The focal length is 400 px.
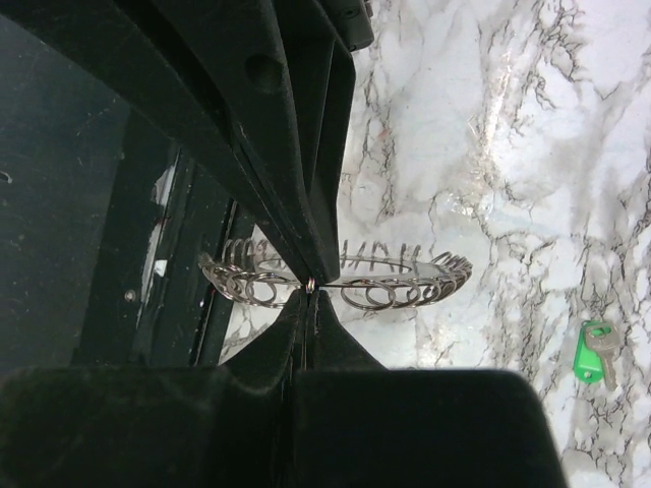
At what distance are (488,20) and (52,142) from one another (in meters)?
0.432

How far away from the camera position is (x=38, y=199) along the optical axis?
412 mm

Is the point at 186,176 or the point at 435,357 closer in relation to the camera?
the point at 435,357

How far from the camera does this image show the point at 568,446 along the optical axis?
0.317m

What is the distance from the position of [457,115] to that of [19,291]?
470mm

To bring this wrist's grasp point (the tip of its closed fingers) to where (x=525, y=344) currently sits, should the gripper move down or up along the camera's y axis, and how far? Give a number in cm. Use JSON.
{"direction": "down", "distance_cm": 6.0}

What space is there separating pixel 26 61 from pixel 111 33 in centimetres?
46.4

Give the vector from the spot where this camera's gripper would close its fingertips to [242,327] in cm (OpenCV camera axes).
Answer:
(-7.3, 5.6, 22.2)

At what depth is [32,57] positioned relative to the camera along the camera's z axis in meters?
0.411

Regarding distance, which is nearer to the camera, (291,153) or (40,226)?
(291,153)

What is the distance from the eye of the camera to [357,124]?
347 mm

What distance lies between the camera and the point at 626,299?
0.308m

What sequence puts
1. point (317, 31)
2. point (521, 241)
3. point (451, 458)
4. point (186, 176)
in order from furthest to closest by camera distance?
point (186, 176) → point (521, 241) → point (317, 31) → point (451, 458)

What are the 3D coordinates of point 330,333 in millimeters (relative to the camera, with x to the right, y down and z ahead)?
(0, 22, 100)

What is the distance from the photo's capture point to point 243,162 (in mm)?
104

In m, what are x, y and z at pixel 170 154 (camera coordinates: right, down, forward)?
(-0.151, -0.088, 0.380)

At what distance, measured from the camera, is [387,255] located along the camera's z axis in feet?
1.125

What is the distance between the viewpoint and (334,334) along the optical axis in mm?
100

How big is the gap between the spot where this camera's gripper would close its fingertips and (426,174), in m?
0.222

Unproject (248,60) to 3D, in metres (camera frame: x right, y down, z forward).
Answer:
(-0.016, -0.038, 0.081)

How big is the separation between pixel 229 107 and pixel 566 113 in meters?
0.316

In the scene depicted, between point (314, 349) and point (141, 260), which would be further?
point (141, 260)

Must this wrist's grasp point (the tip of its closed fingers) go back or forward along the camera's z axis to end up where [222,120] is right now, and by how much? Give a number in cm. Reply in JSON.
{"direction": "back", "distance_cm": 5.4}

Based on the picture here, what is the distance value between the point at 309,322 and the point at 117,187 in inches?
14.05

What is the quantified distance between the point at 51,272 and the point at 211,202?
0.193 m

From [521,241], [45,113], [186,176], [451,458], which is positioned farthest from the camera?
[45,113]

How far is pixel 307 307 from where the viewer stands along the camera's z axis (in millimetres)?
125
